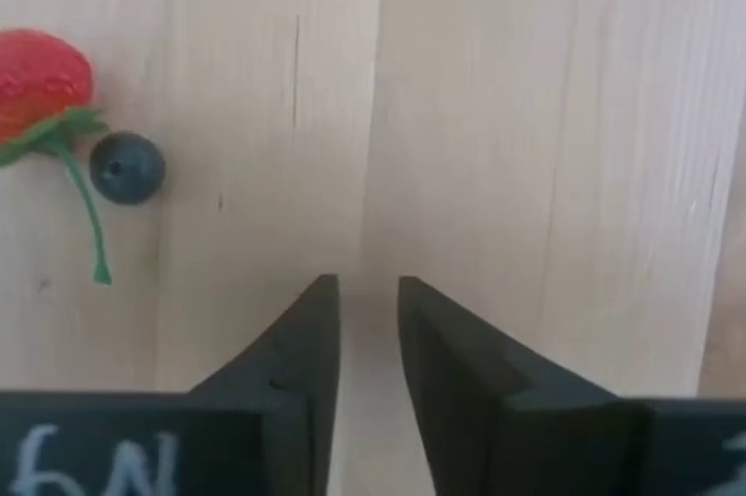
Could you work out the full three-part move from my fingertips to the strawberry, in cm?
7.0 to the left, 4.9 up and 0.2 forward
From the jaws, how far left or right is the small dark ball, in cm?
5.3 to the left
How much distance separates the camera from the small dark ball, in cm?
10.3
